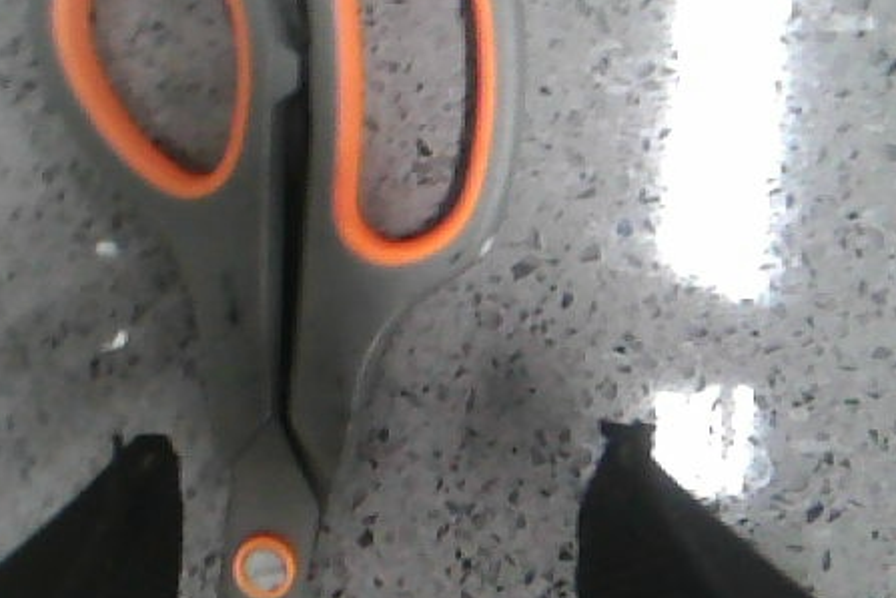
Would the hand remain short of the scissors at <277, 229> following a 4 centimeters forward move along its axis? Yes.
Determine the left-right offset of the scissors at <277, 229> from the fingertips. Left by 1.7 centimeters.
